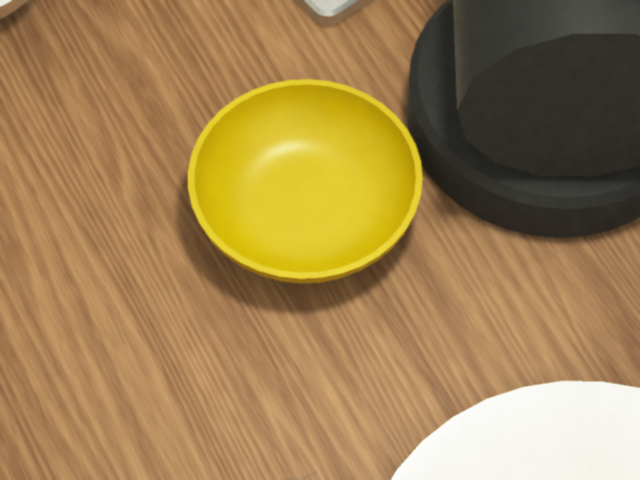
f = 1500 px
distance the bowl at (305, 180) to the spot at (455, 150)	7.7cm
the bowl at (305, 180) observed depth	73.4cm
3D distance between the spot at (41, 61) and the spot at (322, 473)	26.7cm
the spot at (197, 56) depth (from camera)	77.6cm
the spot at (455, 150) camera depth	70.5cm
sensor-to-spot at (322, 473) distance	66.3cm
